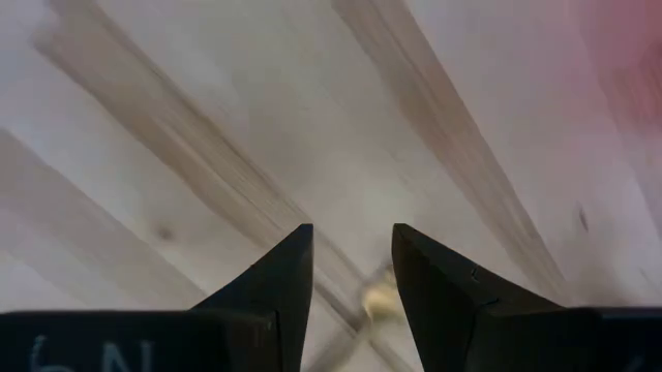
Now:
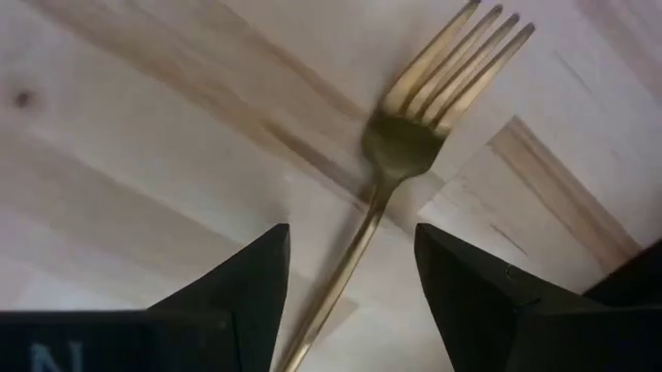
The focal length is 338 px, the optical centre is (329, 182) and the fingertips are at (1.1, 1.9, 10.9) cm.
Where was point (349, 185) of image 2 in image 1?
[344, 314]
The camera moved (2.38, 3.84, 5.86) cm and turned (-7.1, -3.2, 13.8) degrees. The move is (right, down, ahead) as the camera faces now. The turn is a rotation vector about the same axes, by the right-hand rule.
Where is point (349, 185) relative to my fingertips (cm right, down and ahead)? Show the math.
In image 1: (344, 314)
Lens distortion: small
With the camera's turn undone = (344, 314) rotated by (7.1, 3.2, -13.8) degrees = (387, 260)
Parallax in y = 260 - 185 = 75 px
Pixels from centre = 260 - 182 = 78 px
Depth = (focal length × move down - pixels from centre × move ahead) / parallax = (338 × 3.84 - 78 × 5.86) / 75 = (1297.92 - 457.08) / 75 = 840.84 / 75 = 11.2 cm
Right of the camera = (x - centre x) × depth / focal length = (349 - 329) × 11.2 / 338 = 0.7 cm
Down from the camera = (y - centre y) × depth / focal length = (185 - 182) × 11.2 / 338 = 0.1 cm
Offset = (right, down, depth) - fingertips = (0.7, 0.1, 11.2) - (1.1, 1.9, 10.9) = (-0.4, -1.8, 0.3) cm
Is that point where the fingertips would close? maybe
